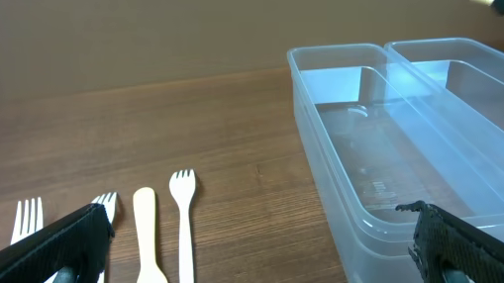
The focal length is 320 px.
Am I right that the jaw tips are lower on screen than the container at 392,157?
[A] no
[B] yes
[B]

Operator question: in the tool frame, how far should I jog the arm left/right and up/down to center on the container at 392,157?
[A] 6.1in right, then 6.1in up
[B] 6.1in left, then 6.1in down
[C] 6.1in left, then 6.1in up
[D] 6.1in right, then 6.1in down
[D]

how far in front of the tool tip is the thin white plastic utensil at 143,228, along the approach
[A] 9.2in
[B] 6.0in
[B]

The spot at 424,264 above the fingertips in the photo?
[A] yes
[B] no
[B]

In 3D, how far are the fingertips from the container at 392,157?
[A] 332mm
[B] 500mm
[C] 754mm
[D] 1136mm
[A]

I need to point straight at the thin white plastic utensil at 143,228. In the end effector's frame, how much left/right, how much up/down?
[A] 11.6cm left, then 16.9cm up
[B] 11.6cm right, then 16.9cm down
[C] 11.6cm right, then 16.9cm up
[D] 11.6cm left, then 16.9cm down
[D]

